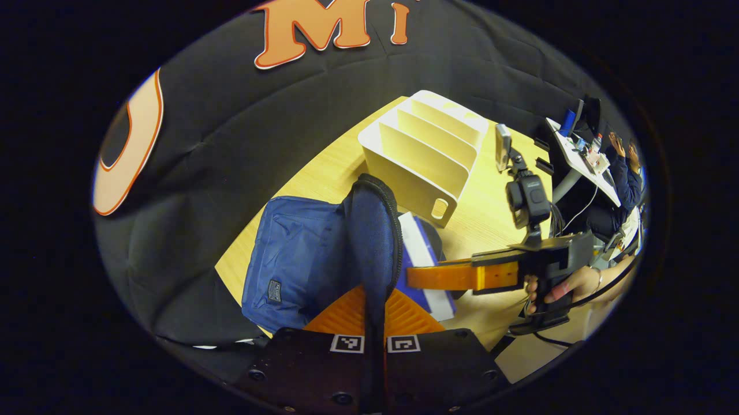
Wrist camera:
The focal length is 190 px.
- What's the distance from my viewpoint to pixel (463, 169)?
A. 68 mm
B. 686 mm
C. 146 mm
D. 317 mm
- D.
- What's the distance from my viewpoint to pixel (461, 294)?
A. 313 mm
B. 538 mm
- A.
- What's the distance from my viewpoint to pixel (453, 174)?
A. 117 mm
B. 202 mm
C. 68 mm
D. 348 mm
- D.
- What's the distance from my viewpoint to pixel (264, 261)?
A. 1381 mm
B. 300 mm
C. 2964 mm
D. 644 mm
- B.
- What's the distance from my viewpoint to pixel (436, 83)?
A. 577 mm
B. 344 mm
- A.
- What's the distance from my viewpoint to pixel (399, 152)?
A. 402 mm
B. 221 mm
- A.
